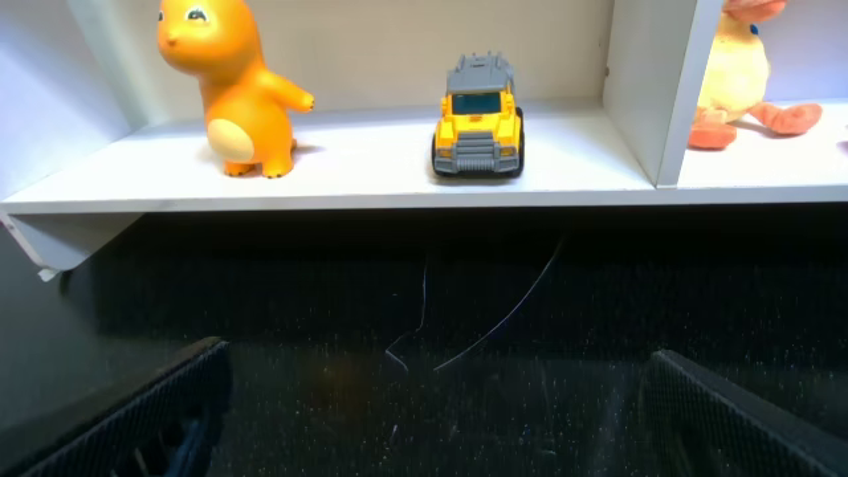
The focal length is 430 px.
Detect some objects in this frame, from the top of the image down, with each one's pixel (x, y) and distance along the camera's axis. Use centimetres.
orange dinosaur figurine: [216, 43], 29.0 cm
yellow plush duck: [737, 74], 31.0 cm
yellow toy truck: [480, 129], 28.1 cm

